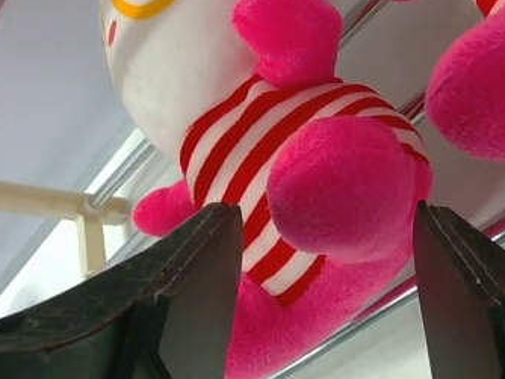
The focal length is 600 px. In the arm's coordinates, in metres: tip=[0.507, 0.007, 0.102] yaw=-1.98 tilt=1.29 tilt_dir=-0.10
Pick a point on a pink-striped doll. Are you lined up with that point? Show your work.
Pink-striped doll: at (221, 27)
Spot straight below the gripper: (316, 210)
Gap right in the picture ≈ -0.036 m
Gap up in the picture ≈ 0.061 m
Picture right, in the arm's axes = (cos(yaw), sin(yaw)) = (cos(-1.98), sin(-1.98)) = (-0.398, -0.917)
Picture up, in the arm's axes = (-sin(yaw), cos(yaw)) = (0.917, -0.398)
Move = gap right × picture right + gap up × picture up = -0.036 × (-0.398, -0.917) + 0.061 × (0.917, -0.398) = (0.070, 0.009) m
New position = tip + move = (0.507, 0.007) + (0.070, 0.009) = (0.577, 0.016) m
Distance to move = √(0.070² + 0.009²) = 0.071 m
Lined up (within 0.02 m)? 0.071 ≥ 0.02, so no
